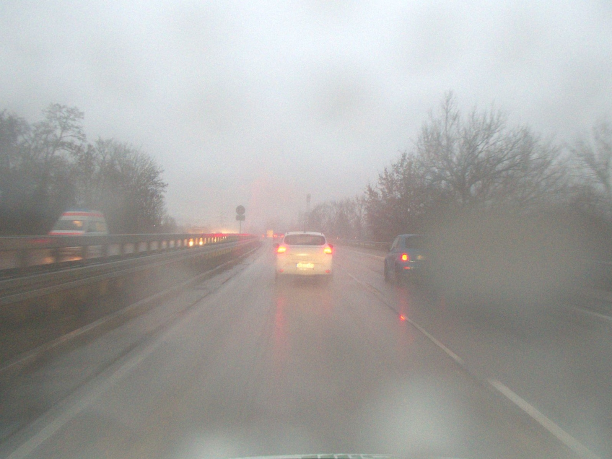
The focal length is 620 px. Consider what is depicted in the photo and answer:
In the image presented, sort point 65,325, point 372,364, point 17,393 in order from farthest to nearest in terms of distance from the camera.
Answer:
point 65,325, point 372,364, point 17,393

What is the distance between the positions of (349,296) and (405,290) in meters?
1.86

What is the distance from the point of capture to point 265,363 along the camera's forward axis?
7090 millimetres

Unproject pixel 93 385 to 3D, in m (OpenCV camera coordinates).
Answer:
(-2.11, 1.48, 6.20)

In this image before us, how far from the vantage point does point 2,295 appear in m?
7.84

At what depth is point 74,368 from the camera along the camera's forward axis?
6.88m

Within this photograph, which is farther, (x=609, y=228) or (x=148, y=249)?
(x=609, y=228)

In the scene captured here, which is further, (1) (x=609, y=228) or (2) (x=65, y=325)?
(1) (x=609, y=228)

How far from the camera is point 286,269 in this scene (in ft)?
56.0

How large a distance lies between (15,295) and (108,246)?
5.18 meters

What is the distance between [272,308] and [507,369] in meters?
10.5

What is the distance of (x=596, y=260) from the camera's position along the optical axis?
31.0 meters

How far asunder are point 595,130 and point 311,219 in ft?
55.1

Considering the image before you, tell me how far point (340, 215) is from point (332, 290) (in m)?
1.99

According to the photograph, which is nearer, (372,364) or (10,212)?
(372,364)

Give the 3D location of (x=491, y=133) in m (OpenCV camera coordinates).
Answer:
(13.72, -6.75, 45.43)

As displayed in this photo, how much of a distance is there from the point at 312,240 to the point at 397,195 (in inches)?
117

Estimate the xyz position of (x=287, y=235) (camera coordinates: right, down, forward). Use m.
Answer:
(-0.53, 0.17, 17.30)

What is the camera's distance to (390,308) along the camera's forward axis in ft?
58.6

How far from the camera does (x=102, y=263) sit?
43.4 ft

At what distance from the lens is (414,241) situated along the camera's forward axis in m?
18.0

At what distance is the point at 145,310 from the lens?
37.3 ft

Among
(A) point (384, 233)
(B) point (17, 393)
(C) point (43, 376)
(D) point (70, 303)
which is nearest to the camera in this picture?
(B) point (17, 393)
